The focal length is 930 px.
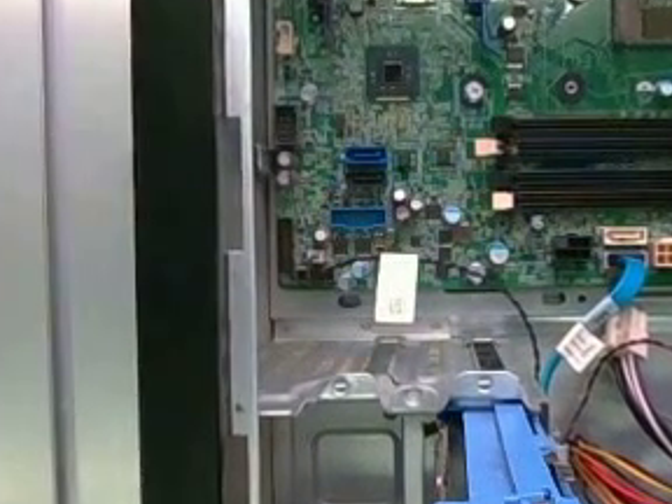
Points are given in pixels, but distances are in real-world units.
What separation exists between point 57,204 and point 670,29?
0.265 m

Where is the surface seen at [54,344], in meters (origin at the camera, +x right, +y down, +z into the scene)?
(-0.118, 0.039, 0.409)

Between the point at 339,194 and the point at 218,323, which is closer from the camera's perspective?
the point at 218,323

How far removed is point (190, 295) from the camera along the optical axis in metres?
0.221

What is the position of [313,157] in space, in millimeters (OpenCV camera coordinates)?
(-8, -38, 373)

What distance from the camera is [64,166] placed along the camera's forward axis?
0.406 meters

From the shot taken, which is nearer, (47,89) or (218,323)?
(218,323)

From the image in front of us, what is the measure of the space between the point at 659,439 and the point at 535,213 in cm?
10.0

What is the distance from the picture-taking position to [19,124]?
0.406m

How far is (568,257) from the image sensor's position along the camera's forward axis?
1.176ft

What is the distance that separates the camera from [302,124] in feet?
1.224

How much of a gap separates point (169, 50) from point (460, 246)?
0.585ft

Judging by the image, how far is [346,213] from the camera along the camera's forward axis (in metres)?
0.370

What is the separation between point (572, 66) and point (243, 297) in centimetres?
19.8

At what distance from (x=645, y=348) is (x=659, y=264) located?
0.114 ft

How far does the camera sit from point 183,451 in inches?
8.76

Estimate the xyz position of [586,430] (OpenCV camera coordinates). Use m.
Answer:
(0.104, 0.074, 0.374)

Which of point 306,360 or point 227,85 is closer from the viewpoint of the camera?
point 227,85

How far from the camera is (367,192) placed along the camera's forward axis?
36.9cm

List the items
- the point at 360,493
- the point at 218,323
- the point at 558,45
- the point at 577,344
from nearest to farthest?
the point at 218,323 → the point at 577,344 → the point at 558,45 → the point at 360,493

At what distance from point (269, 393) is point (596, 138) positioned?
178 millimetres

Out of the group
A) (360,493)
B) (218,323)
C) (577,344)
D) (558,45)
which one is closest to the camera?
(218,323)

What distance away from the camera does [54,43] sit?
1.325ft
